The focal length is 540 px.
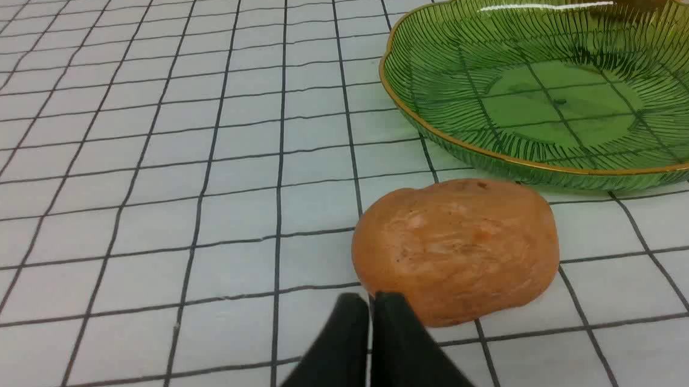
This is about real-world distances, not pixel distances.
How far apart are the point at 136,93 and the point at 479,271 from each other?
329 mm

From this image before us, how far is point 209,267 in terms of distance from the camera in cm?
29.7

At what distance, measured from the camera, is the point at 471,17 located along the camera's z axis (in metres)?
0.435

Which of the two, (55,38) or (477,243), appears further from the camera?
(55,38)

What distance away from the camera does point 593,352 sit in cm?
24.3

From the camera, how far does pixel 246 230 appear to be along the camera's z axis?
31.5 cm

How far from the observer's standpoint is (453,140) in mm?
311

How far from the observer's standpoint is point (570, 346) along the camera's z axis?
246 mm

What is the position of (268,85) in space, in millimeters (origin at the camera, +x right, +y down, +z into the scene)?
(-60, -86, 436)

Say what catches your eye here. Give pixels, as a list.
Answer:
- green plate (410, 102)

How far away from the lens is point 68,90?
0.452m

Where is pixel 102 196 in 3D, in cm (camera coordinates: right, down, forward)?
(-15.2, 0.2, 34.8)

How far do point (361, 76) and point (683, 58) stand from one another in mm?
236

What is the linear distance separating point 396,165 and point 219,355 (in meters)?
0.161

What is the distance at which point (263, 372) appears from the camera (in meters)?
0.248

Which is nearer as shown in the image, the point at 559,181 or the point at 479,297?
the point at 479,297

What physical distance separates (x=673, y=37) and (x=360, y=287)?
12.11 inches

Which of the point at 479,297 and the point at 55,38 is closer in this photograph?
the point at 479,297
